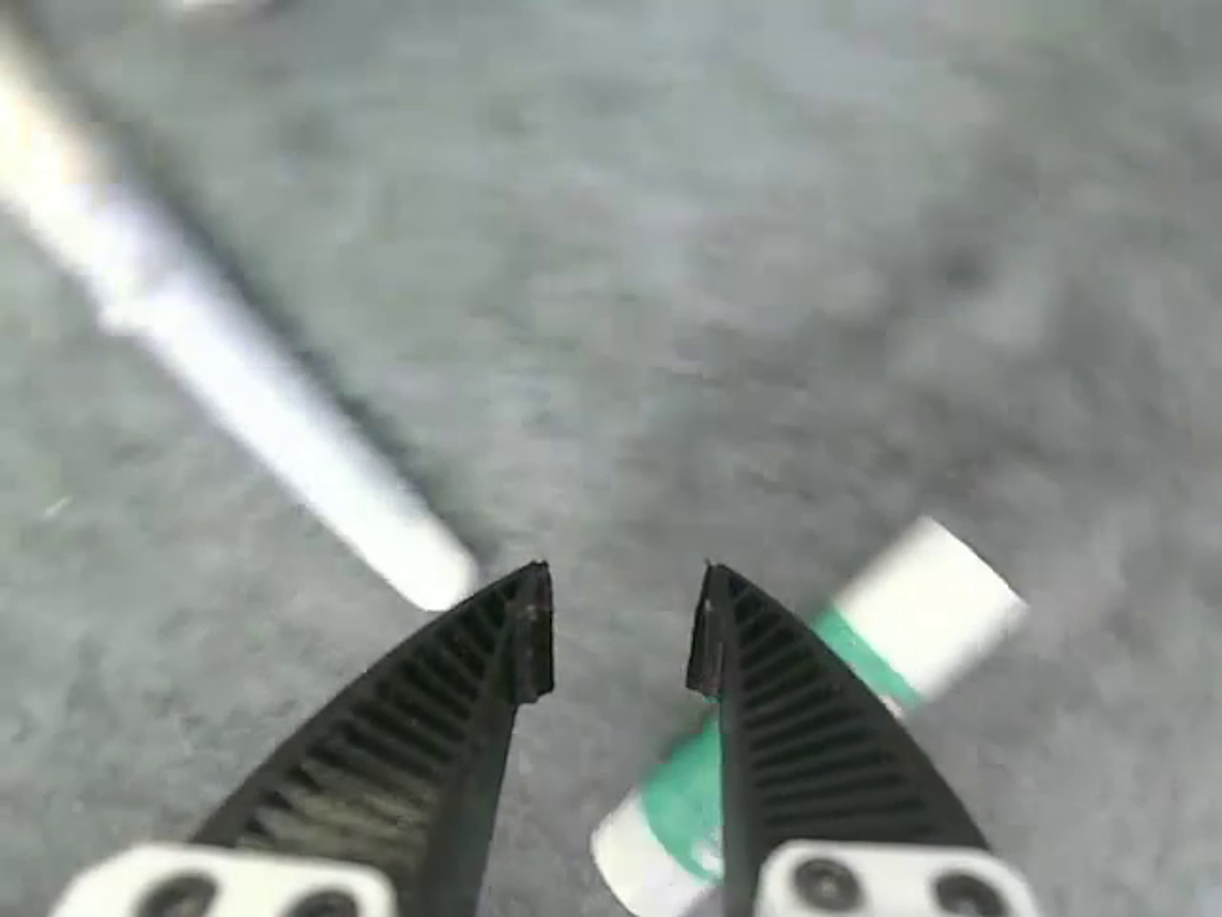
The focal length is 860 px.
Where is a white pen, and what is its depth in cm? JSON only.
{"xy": [231, 365], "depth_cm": 14.1}
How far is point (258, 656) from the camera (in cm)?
15.6
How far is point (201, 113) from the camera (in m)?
0.13
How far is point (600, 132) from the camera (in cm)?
13.3
